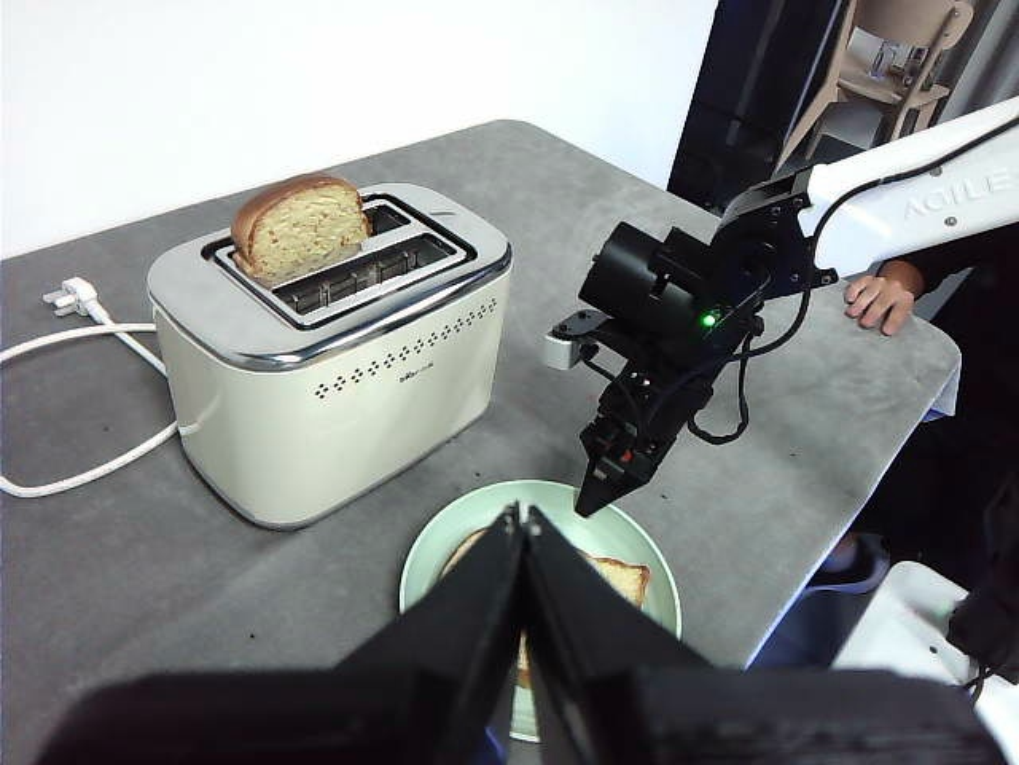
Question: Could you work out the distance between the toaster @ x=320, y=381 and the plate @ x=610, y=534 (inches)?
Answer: 10 in

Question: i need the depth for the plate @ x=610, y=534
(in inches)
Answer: 23 in

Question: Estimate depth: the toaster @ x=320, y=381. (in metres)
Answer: 0.46 m

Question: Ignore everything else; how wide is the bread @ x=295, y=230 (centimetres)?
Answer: 6 cm

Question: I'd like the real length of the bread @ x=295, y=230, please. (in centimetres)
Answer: 10 cm

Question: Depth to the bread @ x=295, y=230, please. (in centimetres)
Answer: 50 cm

